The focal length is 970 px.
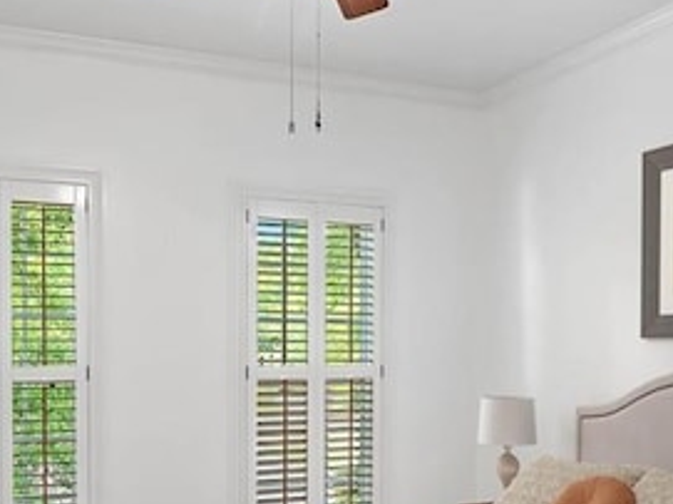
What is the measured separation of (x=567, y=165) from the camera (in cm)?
508

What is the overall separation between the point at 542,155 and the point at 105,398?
2630 mm

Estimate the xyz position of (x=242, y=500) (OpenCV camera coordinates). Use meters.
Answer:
(-0.50, 1.31, 5.07)

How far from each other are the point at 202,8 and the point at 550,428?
107 inches

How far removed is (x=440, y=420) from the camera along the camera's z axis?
563 centimetres

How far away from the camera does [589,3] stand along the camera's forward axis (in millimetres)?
4329

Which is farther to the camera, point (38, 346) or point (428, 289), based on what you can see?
point (428, 289)

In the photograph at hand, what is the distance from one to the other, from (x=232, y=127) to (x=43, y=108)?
0.98 metres

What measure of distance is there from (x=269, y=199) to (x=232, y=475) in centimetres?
148

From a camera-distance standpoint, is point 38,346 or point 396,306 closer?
point 38,346

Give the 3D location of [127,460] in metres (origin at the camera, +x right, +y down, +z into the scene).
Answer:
(-1.05, 1.05, 4.85)

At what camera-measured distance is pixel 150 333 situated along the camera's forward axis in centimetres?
494

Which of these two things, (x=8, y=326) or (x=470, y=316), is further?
(x=470, y=316)

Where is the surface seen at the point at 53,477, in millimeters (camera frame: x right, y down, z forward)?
(-1377, 1101, 4689)

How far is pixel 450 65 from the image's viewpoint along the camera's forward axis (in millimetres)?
5291

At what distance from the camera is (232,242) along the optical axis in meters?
5.17

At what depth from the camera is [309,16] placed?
452cm

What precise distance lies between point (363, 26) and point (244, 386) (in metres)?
1.94

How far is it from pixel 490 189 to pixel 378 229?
749 mm

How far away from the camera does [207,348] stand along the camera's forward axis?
5.06 m

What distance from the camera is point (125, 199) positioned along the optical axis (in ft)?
16.2
